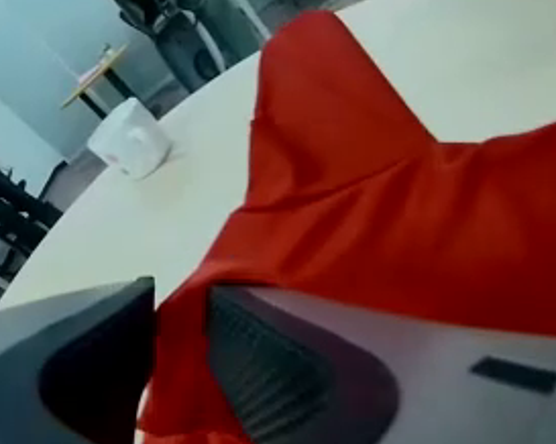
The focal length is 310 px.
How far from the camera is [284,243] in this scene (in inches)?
8.05

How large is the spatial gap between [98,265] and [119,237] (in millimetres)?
43

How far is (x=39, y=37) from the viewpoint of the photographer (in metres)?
2.328

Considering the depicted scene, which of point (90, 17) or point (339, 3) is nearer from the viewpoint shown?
point (339, 3)

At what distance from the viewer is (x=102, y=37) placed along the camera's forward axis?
2599 millimetres

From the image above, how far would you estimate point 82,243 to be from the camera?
39.1cm

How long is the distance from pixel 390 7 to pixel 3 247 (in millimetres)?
3704

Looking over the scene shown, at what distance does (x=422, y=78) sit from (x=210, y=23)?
1223mm

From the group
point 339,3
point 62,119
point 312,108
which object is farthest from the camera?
point 62,119

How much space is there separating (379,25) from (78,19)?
3613mm

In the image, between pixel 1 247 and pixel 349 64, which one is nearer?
pixel 349 64

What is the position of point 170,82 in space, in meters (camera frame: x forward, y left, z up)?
(3.237, 1.242, 1.647)

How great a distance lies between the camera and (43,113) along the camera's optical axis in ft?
9.853

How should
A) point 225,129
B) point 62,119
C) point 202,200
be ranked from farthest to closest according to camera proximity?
point 62,119 → point 225,129 → point 202,200

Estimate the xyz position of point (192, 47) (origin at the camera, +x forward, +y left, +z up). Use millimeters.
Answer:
(1221, 364, 797)

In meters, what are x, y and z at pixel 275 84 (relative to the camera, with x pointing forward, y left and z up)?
(0.329, -0.004, 0.153)

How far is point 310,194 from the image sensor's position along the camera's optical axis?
0.694 feet

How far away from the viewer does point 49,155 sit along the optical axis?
341.5 centimetres

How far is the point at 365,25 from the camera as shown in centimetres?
32.4

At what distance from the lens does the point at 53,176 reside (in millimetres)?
3430

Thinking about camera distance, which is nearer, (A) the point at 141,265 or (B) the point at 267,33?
(A) the point at 141,265

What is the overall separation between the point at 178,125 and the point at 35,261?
1.167 ft

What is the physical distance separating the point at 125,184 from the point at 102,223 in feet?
0.235
